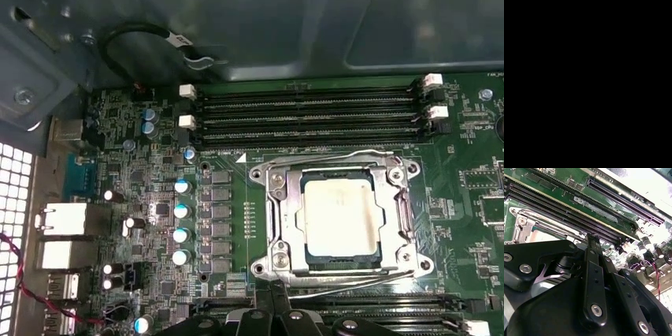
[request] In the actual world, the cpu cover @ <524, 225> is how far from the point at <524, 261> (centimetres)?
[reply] approximately 9.7 cm
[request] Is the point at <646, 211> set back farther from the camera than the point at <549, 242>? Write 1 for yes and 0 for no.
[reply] 1
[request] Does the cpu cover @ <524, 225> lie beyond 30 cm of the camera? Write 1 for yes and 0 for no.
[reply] 0
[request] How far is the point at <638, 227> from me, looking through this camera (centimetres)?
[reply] approximately 15.3 cm
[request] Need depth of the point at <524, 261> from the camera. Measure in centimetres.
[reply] approximately 7.4 cm
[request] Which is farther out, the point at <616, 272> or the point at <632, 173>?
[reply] the point at <616, 272>
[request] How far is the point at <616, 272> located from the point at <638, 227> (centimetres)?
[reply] approximately 6.6 cm
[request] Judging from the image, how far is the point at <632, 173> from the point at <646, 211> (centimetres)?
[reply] approximately 8.7 cm
